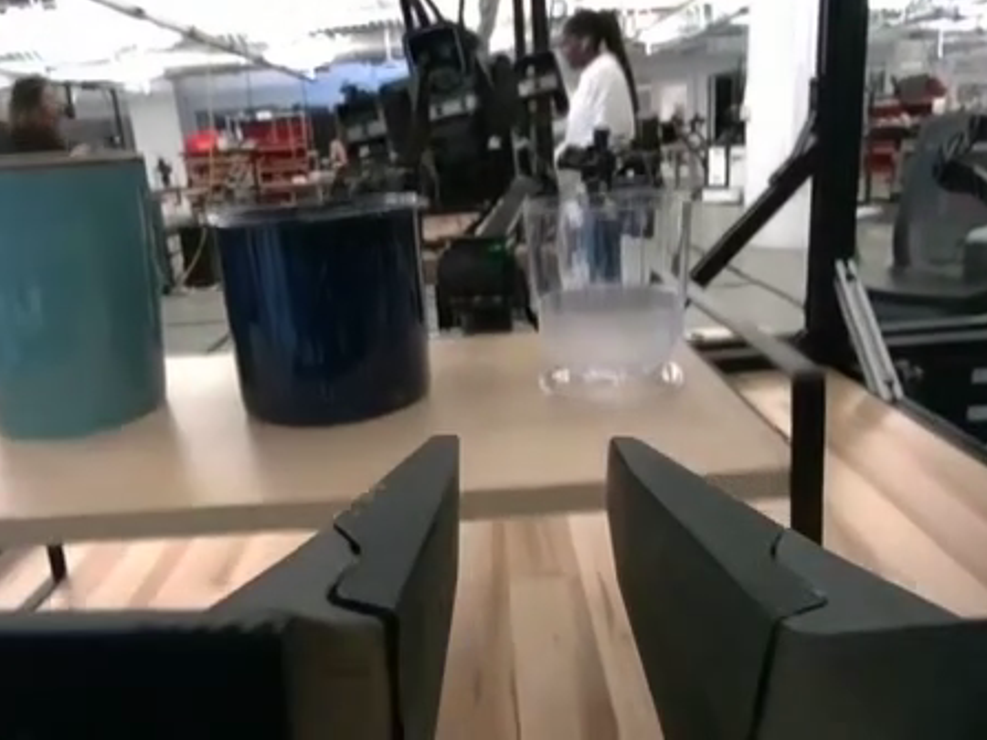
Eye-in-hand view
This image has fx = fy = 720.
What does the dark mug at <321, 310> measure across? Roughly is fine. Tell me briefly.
Roughly 82 millimetres.

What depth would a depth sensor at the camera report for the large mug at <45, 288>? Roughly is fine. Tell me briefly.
Roughly 282 millimetres.

